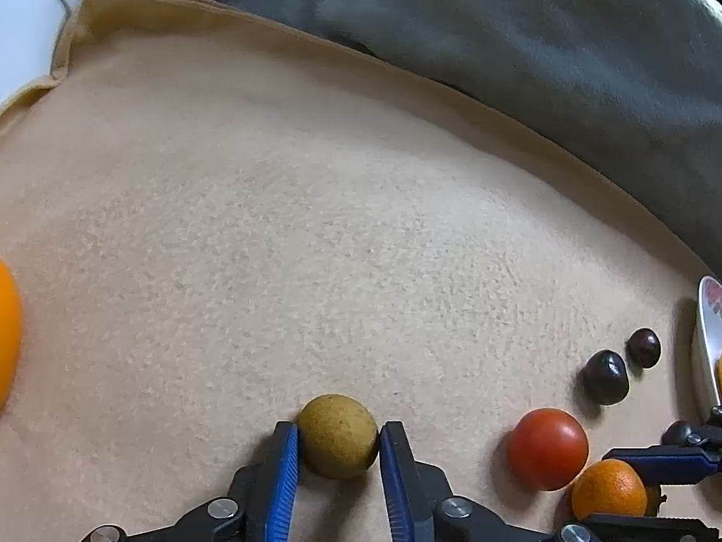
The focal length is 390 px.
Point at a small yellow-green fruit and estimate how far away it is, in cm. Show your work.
Pixel: (338, 428)
Edge pixels: (331, 395), (345, 477)
Size in pixels = √((345 − 331)² + (477 − 395)²) = 83 px
Real size ≈ 2.6 cm
Depth = focal length × real size ÷ size in pixels = 390 × 2.6 ÷ 83 = 12.2 cm
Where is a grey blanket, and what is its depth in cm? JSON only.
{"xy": [608, 51], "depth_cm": 14.3}
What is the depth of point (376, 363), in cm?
14.3
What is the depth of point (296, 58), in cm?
19.5
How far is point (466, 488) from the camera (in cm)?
13.3
